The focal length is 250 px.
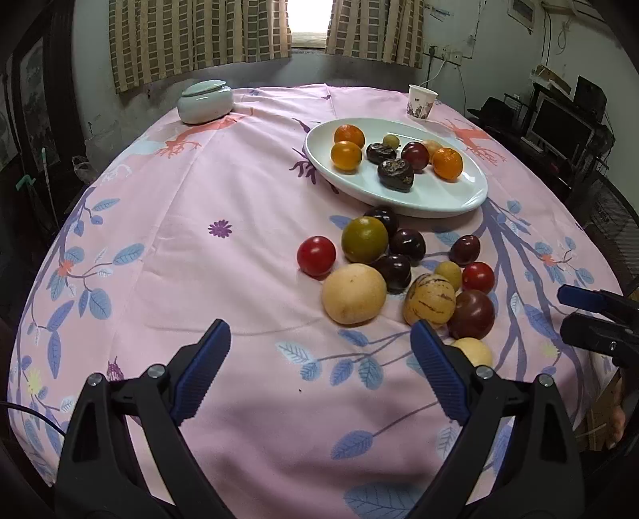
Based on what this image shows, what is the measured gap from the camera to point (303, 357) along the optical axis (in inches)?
6.09

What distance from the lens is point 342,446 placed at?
109 mm

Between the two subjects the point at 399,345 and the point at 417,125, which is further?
the point at 417,125

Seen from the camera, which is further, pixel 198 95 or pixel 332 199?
pixel 198 95

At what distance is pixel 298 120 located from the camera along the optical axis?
0.413 metres

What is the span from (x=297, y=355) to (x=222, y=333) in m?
0.067

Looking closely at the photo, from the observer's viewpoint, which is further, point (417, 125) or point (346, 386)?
point (417, 125)

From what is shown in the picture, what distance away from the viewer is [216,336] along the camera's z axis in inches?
3.85

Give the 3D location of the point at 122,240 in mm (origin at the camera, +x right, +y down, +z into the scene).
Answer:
(-221, -15, 211)

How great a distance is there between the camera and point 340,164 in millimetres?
281

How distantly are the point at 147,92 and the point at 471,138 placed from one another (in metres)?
1.424

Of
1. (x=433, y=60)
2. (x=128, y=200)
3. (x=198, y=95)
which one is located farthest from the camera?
(x=433, y=60)

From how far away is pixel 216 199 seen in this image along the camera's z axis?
26.1 cm

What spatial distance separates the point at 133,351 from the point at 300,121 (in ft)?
1.420

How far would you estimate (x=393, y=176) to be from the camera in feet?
0.870

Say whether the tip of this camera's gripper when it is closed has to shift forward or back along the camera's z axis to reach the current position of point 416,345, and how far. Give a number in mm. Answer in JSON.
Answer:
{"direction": "back", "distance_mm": 28}

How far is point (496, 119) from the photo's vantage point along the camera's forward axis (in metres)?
0.912

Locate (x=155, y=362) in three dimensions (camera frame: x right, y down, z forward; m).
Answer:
(-0.120, 0.080, 0.137)

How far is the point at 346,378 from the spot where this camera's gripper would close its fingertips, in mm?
52

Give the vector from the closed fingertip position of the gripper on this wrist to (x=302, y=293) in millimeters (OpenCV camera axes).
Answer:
(-12, -4, 56)

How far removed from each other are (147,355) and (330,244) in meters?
0.170

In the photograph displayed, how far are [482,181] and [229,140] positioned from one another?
15.83 inches

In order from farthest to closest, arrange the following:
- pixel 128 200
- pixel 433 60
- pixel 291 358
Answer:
pixel 433 60
pixel 128 200
pixel 291 358

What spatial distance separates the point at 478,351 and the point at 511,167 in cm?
44.9

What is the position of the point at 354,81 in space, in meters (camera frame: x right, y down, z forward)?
(0.177, -0.862, 1.003)

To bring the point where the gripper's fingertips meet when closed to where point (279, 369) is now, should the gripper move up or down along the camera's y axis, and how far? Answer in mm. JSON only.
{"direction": "down", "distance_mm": 41}

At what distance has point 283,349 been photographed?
0.516 feet
